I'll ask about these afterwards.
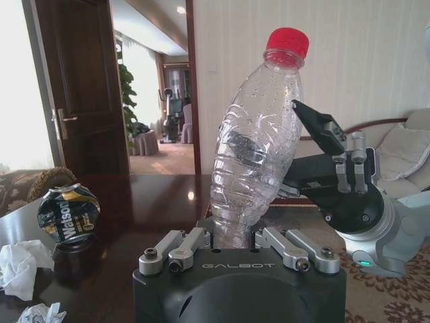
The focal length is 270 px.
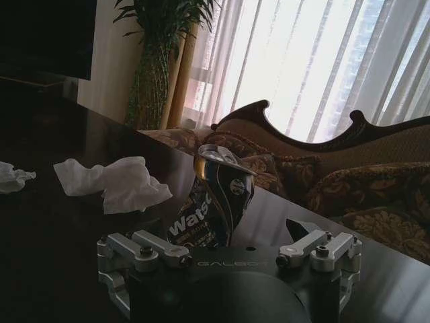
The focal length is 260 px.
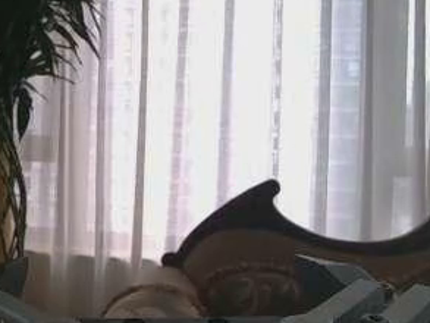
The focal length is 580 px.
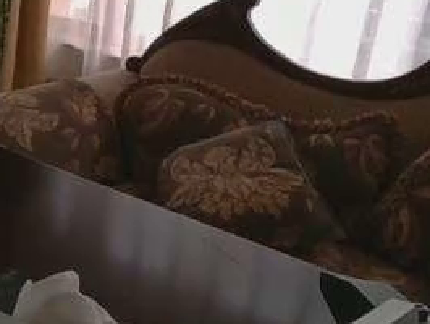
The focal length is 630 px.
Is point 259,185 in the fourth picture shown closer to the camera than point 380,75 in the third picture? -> Yes
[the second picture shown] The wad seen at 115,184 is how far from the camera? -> 0.3m
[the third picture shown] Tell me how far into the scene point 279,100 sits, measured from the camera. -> 2.4m
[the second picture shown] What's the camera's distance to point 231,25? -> 2.3m
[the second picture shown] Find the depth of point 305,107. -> 2.1m
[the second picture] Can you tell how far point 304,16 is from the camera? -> 2.0m
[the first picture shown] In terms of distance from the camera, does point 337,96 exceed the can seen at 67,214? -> Yes
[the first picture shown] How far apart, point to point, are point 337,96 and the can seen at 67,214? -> 2.4m
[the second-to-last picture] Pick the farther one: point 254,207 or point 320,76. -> Point 320,76
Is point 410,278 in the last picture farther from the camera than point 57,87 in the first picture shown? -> No
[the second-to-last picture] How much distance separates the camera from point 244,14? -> 2.4m
